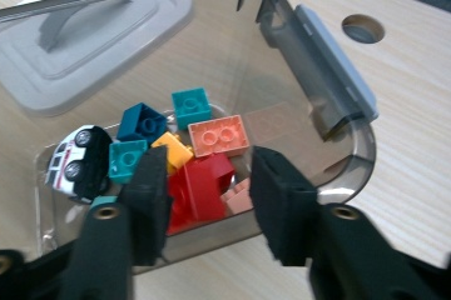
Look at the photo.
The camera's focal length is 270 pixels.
How far should the jaws open to grab the orange brick @ (219, 135) (centimeters)? -> ~3.2cm
How long do you think the orange brick @ (219, 135) is (centimeters)? -> ~4.9cm
How far is the small toy car @ (77, 161) away from the orange brick @ (219, 135) (centimeters)? -> ~12.0cm
the orange brick @ (219, 135) or the small toy car nearer to camera -> the small toy car
Let me know the depth of the red brick @ (203, 188). Measure in centimeters. -> ~20.7cm
